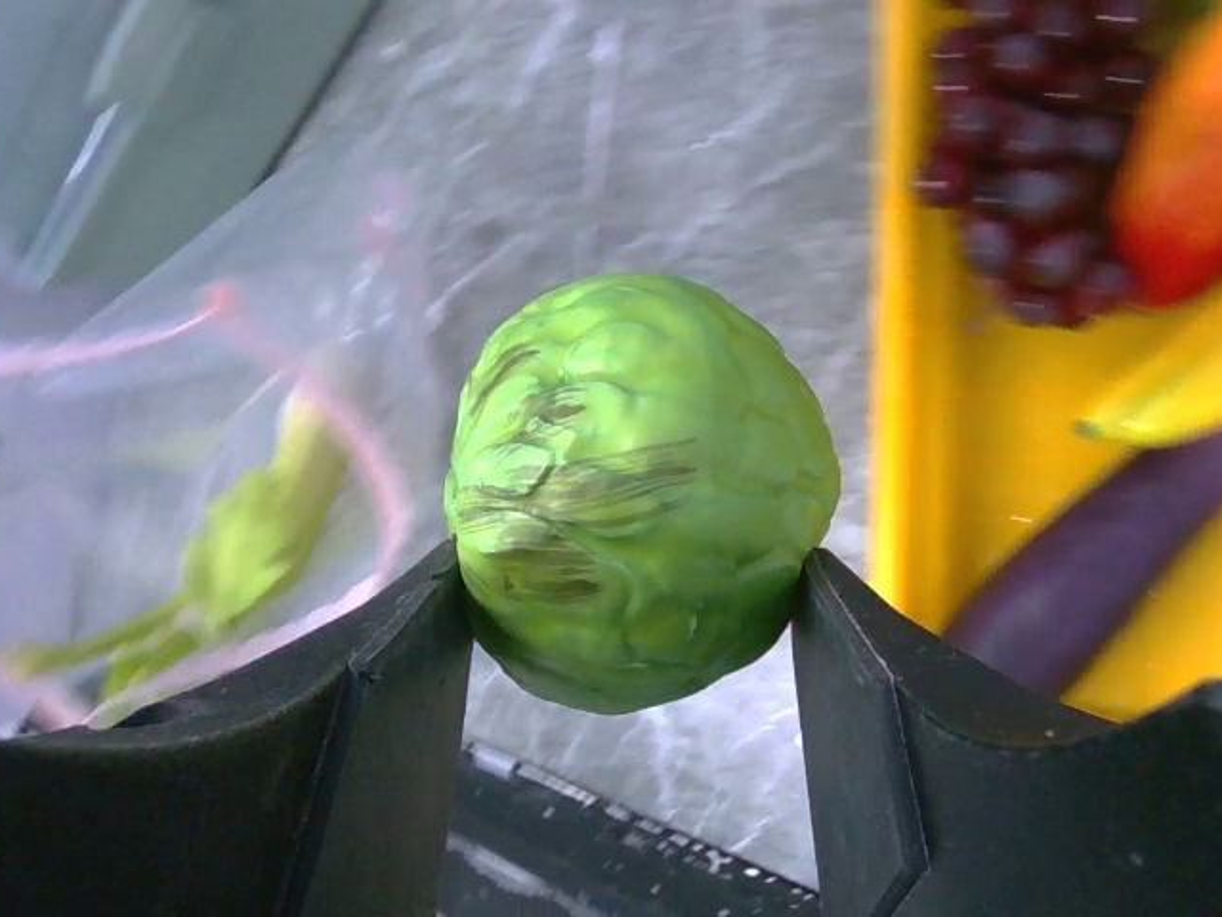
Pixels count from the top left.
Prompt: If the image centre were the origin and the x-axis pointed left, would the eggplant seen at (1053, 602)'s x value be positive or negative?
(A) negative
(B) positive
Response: (A) negative

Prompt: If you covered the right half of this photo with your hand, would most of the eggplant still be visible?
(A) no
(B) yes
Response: (A) no

